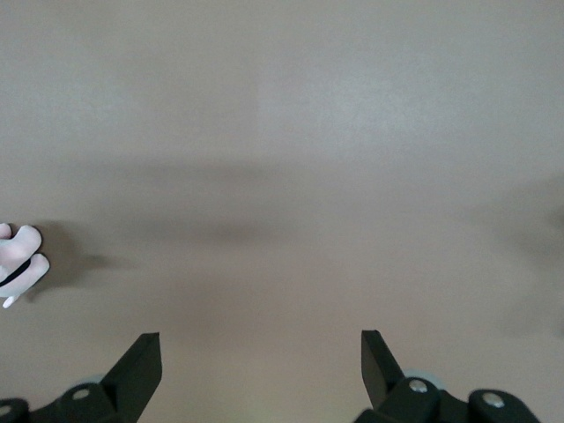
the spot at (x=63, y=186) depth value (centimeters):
56
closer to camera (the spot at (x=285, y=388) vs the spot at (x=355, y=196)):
spot at (x=355, y=196)
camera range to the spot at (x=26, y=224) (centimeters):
58
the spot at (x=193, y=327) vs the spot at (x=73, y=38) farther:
spot at (x=193, y=327)
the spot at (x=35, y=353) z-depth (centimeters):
64
